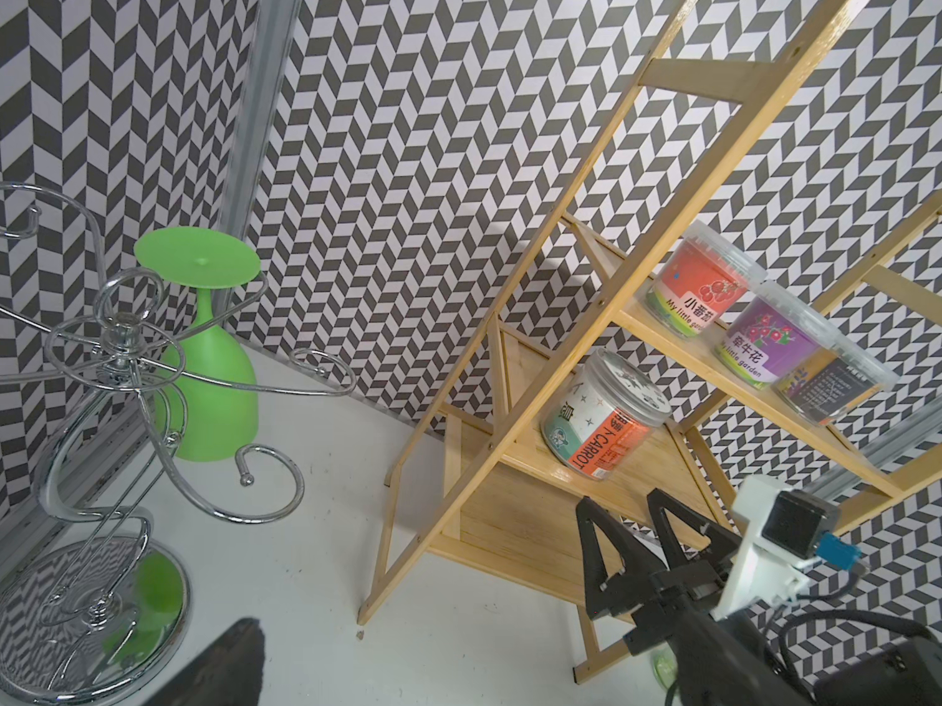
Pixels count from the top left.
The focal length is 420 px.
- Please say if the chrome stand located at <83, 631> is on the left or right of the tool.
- left
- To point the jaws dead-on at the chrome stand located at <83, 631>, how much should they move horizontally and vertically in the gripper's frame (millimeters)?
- left by 324 millimeters / down by 255 millimeters
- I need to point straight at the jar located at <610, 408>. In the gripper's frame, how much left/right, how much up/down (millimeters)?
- right by 134 millimeters / down by 84 millimeters
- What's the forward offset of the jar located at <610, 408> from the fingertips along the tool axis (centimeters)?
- around 24.4 centimeters
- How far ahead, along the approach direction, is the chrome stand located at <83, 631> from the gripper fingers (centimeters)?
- around 17.5 centimeters
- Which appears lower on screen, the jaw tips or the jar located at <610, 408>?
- the jaw tips
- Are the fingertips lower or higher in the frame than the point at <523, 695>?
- higher
